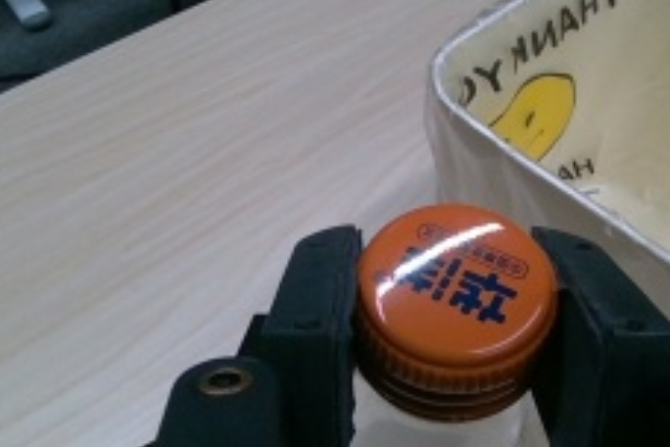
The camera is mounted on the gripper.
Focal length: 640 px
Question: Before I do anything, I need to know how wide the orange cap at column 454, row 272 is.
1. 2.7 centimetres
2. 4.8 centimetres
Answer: 1

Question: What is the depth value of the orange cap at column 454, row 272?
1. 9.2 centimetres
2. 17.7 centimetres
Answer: 1

